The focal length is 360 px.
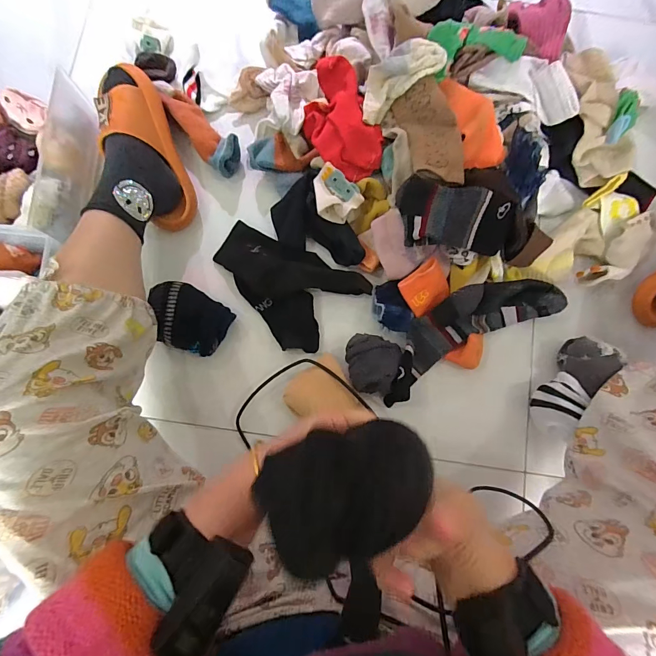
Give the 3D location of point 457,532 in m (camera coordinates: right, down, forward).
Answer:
(0.095, 0.149, 0.265)

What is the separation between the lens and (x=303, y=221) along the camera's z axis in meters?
0.545

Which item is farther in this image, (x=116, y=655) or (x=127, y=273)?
(x=127, y=273)

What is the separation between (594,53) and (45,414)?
2.759 ft

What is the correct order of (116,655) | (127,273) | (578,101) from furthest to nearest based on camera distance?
(578,101)
(127,273)
(116,655)

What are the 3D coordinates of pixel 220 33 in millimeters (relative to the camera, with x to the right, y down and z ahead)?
(-182, -500, 615)

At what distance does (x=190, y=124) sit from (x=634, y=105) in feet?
2.074

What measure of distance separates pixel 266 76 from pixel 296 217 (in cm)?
23.1

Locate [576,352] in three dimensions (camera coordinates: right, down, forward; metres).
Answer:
(0.353, 0.035, 0.514)

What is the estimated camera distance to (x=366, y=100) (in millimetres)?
511

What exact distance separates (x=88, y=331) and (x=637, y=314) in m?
0.730

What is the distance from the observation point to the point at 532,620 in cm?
24.5

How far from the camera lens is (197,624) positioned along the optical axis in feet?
0.744

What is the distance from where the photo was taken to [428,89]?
1.598 ft

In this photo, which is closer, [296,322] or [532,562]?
[532,562]

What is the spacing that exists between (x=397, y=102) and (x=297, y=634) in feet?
2.077

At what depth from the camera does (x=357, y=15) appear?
0.565 metres

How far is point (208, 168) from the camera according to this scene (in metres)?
0.593

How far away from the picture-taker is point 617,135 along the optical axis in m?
0.500

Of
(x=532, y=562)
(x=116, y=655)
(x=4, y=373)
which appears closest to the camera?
(x=116, y=655)

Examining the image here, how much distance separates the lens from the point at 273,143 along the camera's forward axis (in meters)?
0.560

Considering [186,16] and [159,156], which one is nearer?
[159,156]

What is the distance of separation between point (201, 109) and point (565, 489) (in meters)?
0.759
